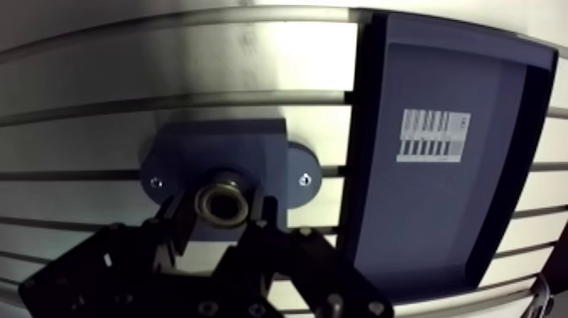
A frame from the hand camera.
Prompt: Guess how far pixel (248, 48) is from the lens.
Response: Maybe 0.173 metres.

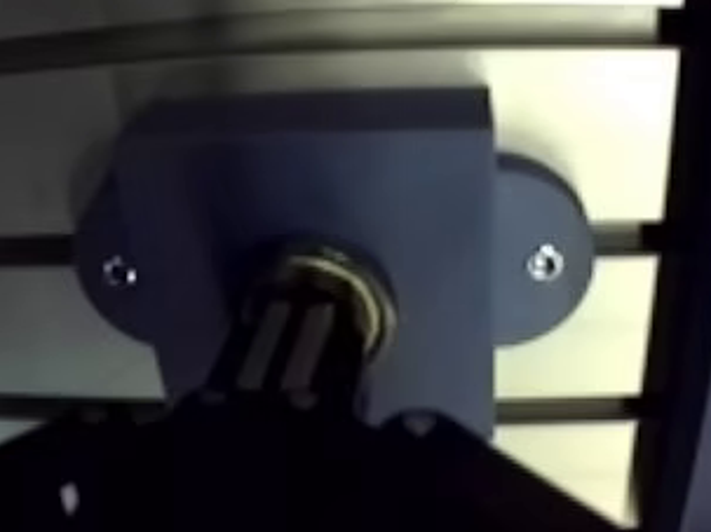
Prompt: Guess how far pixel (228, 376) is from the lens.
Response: Maybe 0.153 metres.

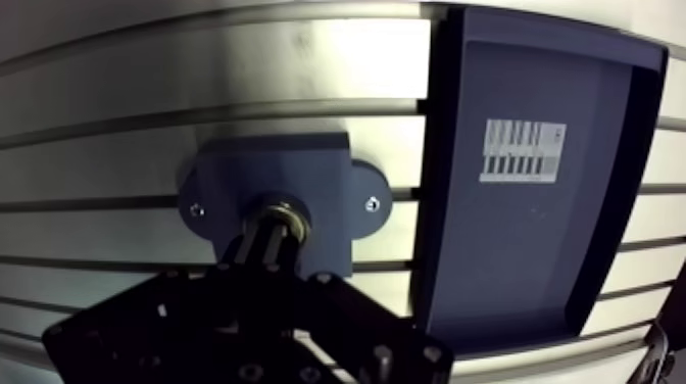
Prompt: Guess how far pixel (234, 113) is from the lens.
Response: Maybe 0.198 metres.

